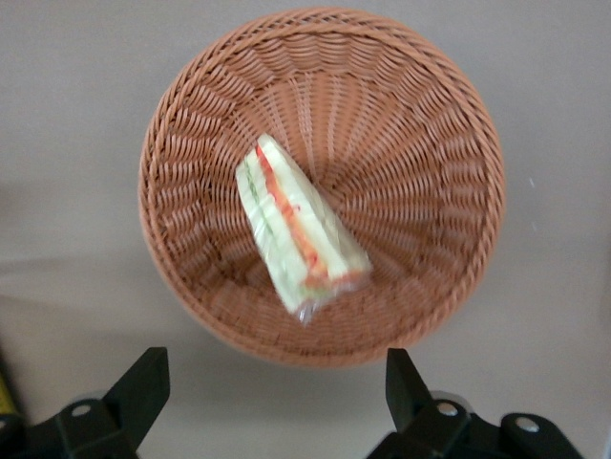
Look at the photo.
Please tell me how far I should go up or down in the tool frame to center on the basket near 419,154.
Up: 0.094 m
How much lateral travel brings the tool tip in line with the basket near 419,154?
Right: 0.110 m
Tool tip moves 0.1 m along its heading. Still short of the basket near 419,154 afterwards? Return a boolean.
True
